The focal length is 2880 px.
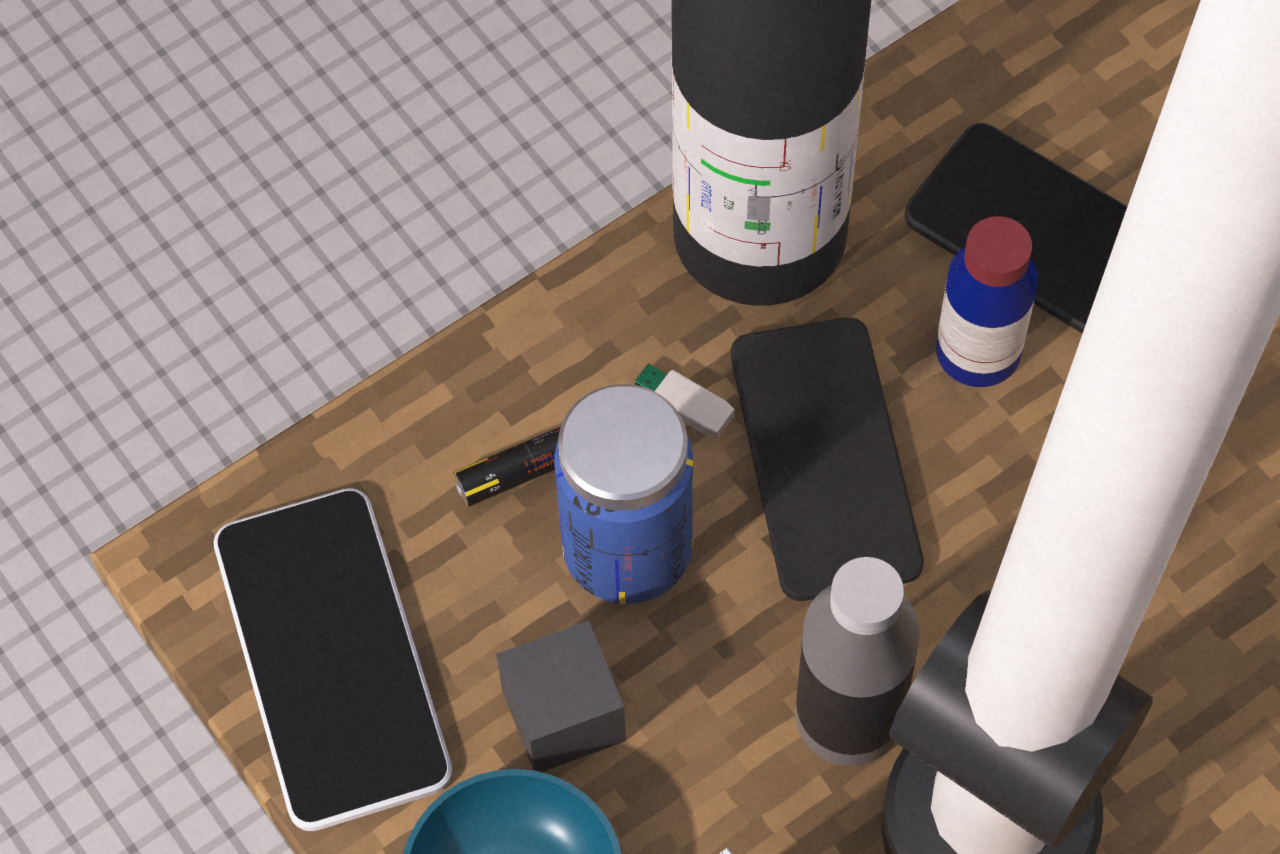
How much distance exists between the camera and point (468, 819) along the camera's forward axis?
1.301 metres

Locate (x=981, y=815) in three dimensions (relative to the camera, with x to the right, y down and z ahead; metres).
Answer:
(0.144, 0.164, 1.211)

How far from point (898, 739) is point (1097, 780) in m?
0.082

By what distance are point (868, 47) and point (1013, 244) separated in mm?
1299

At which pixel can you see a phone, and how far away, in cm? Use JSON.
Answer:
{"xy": [824, 453], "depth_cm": 138.3}

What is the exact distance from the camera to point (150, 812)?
2.285m

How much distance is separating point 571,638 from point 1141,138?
0.411 meters

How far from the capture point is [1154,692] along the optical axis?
1.335m

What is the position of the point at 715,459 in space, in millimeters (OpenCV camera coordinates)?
(37, 16, 1391)

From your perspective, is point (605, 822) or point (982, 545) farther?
point (982, 545)

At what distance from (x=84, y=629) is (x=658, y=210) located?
1051 millimetres

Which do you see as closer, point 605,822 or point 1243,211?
point 1243,211

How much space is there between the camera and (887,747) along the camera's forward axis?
4.322 feet

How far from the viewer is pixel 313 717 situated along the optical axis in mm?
1327

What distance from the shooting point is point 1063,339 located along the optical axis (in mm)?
1418

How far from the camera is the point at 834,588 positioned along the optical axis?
120.1cm

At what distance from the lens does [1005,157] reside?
145.5cm

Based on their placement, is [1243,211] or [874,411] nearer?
[1243,211]
